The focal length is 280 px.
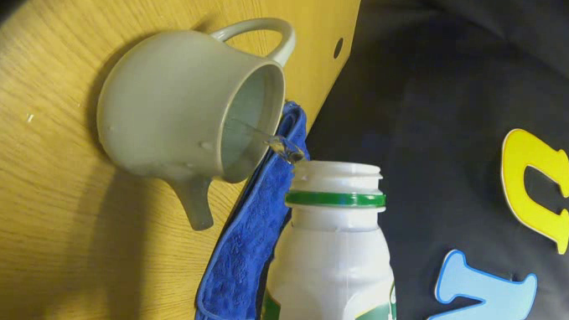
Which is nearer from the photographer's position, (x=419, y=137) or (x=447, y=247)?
(x=447, y=247)

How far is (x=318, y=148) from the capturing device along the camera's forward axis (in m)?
0.560

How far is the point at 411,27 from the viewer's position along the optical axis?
25.20 inches

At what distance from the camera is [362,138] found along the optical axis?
54.7cm

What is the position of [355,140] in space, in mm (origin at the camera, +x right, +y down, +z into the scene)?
(148, -50, 549)

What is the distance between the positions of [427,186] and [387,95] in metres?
0.269

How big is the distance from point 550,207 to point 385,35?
2.232ft

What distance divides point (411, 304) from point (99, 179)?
0.499 meters

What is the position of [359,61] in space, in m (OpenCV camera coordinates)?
(0.188, -0.312, 0.663)

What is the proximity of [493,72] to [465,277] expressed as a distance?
65.2 centimetres

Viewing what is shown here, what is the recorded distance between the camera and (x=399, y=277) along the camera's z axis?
1.306 ft

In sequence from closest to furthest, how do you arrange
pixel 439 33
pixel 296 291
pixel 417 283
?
pixel 296 291 → pixel 417 283 → pixel 439 33

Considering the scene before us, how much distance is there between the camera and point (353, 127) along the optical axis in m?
0.566

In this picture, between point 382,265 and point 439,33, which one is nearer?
point 382,265

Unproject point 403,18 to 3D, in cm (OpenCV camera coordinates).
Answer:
(32.0, -50.8, 64.4)

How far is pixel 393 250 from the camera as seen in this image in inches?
16.73

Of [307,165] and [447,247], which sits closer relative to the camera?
[307,165]

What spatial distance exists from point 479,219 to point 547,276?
271 mm

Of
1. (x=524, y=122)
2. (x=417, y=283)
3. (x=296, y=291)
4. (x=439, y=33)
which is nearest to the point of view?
(x=296, y=291)

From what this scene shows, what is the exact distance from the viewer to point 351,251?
3.22 inches

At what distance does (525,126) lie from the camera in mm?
488

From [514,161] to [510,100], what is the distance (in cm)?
22.9

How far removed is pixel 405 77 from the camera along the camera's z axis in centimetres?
60.8
